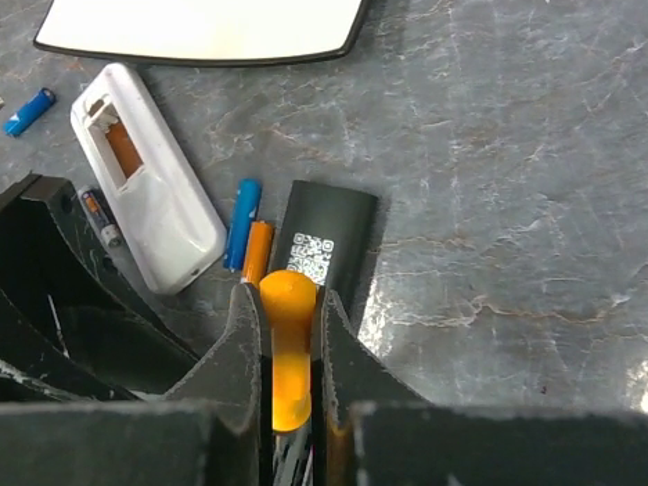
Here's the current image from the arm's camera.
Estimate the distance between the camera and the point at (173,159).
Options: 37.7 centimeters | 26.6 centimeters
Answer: 26.6 centimeters
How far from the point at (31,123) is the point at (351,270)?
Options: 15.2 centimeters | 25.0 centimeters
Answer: 25.0 centimeters
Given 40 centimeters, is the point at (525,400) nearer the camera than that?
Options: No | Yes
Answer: Yes
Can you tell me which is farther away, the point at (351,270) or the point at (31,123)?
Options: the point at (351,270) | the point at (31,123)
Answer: the point at (31,123)
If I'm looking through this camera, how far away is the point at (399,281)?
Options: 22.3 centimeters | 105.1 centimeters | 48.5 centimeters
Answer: 22.3 centimeters
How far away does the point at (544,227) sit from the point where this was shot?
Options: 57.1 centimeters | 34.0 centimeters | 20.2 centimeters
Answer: 20.2 centimeters
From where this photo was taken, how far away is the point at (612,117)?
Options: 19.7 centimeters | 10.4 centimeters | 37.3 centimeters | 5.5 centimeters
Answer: 19.7 centimeters
